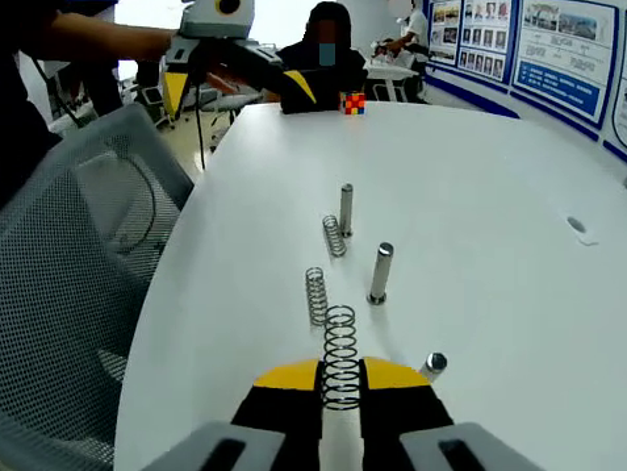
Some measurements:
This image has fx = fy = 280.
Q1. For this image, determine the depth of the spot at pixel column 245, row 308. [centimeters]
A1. 22.5 cm.

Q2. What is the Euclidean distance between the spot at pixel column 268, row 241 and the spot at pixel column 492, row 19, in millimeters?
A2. 3476 mm.

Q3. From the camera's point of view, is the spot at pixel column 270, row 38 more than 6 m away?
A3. No.

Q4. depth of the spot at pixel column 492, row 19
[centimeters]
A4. 186.5 cm.

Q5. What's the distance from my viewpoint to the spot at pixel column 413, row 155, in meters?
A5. 0.463 m.

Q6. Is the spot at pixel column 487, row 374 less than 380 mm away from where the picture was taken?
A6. Yes.

